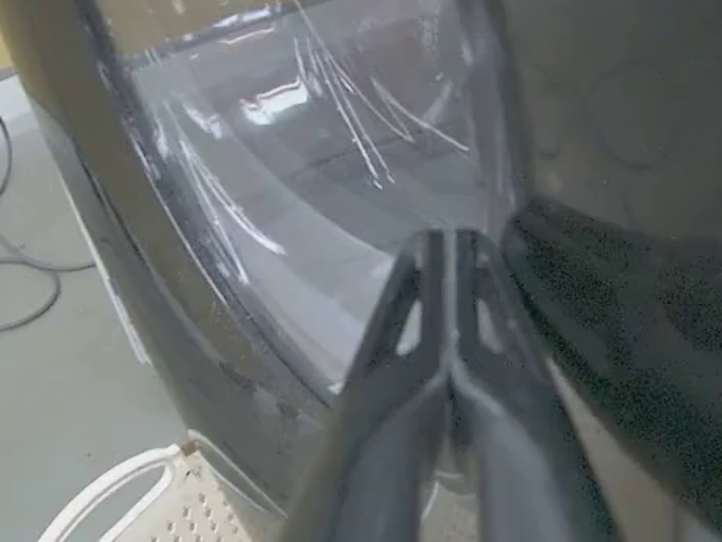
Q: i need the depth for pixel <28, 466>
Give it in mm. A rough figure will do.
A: Maybe 713 millimetres.
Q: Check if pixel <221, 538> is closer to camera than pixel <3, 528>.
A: Yes.
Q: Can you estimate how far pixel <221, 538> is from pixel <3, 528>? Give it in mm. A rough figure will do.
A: Straight line: 222 millimetres.
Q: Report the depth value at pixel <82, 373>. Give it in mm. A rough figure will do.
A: 782 millimetres from the camera.
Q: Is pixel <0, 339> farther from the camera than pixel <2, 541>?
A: Yes.
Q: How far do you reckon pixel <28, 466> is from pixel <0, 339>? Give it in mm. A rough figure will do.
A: Around 174 millimetres, point to point.
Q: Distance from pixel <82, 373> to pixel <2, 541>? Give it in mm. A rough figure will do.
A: ~170 millimetres
